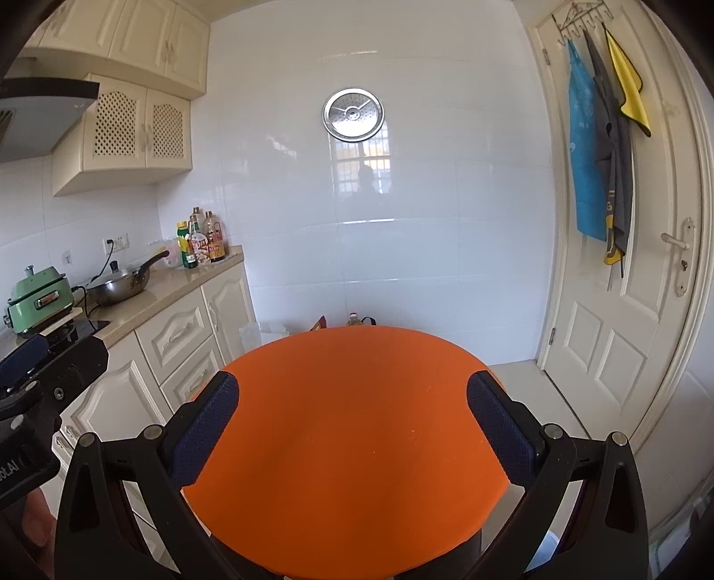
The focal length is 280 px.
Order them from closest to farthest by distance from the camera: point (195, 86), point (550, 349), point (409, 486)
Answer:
point (409, 486), point (195, 86), point (550, 349)

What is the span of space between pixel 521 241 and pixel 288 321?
1.361m

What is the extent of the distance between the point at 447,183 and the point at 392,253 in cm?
44.9

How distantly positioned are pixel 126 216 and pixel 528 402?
2.401 metres

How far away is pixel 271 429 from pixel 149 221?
5.063 feet

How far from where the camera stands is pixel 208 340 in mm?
1066

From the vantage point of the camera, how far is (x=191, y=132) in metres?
1.179

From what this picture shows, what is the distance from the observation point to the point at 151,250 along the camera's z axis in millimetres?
1266

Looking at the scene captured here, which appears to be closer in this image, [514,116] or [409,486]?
[409,486]

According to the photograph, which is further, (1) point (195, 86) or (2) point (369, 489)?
(1) point (195, 86)

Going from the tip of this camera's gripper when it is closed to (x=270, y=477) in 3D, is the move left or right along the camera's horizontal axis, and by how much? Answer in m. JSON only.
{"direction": "left", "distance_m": 0.108}

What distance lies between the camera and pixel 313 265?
1.399m

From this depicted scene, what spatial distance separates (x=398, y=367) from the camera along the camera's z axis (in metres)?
0.511

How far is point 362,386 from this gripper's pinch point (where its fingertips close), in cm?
36.5

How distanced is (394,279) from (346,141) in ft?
2.389

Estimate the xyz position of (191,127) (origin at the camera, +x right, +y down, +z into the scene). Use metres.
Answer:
(-0.911, -0.956, 1.167)

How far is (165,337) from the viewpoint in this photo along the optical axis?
80.8 centimetres

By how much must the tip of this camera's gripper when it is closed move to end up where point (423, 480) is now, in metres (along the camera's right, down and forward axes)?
(0.089, 0.195, 0.148)

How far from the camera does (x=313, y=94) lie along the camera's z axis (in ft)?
3.584

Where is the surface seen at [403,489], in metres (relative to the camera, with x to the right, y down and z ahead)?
(0.064, 0.237, 0.271)

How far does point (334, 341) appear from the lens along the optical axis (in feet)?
2.048

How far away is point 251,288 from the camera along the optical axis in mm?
1471

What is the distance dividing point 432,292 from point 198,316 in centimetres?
112.5

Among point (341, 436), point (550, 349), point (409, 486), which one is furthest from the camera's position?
point (550, 349)

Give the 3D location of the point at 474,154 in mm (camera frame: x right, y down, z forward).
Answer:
(610, -689, 1135)

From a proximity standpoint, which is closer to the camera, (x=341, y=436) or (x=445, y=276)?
(x=341, y=436)

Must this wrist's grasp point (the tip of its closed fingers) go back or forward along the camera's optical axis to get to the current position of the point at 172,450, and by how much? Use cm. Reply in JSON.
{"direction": "back", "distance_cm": 6.8}
